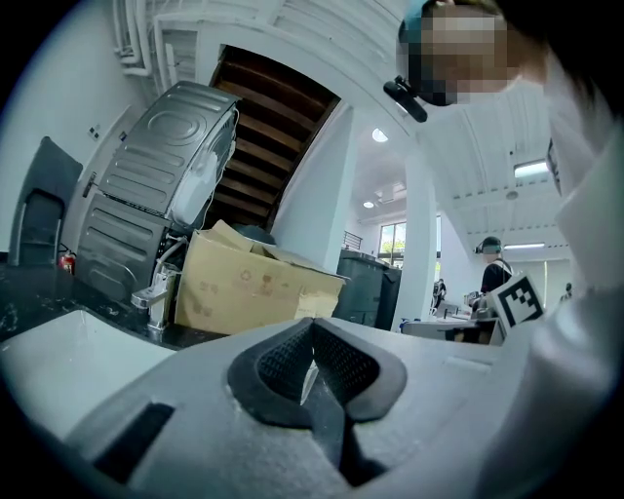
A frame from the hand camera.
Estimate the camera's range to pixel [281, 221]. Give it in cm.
Approximately 200.8 cm
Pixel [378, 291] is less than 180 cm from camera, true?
Yes
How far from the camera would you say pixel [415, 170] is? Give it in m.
Approximately 1.312 m
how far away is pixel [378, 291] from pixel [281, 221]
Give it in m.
Approximately 1.496 m
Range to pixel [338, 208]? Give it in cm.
Approximately 87.1 cm
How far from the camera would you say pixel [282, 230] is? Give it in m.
Approximately 1.825 m
